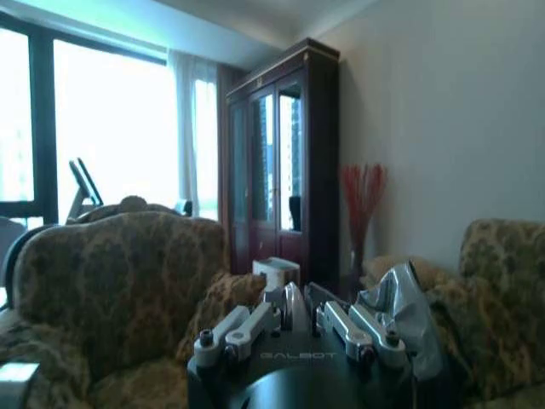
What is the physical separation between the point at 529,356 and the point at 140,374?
5.748ft

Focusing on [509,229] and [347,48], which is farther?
[347,48]

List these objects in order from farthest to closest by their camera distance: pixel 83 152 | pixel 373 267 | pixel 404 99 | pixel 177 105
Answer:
1. pixel 177 105
2. pixel 83 152
3. pixel 404 99
4. pixel 373 267

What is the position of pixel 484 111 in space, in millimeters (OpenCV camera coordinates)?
(1368, -473, 1788)

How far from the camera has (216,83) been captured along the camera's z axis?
12.234 feet

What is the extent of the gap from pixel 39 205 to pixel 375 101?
335.6cm

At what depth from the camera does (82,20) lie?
2.602 m

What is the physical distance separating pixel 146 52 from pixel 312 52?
83.91 inches

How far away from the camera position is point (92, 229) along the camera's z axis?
1.343 meters

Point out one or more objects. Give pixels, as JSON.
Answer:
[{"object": "shiny wrapper", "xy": [397, 302]}]

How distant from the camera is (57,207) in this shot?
2.876 meters

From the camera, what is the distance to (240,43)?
306.0cm

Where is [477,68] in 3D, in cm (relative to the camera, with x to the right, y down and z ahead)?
(133.6, -69.0, 181.3)

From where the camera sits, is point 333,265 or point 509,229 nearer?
point 509,229

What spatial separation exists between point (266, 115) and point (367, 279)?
5.665 ft

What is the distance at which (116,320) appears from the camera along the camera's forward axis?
1336 millimetres

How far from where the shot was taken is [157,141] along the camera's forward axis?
3.479 metres

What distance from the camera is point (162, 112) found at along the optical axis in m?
3.514
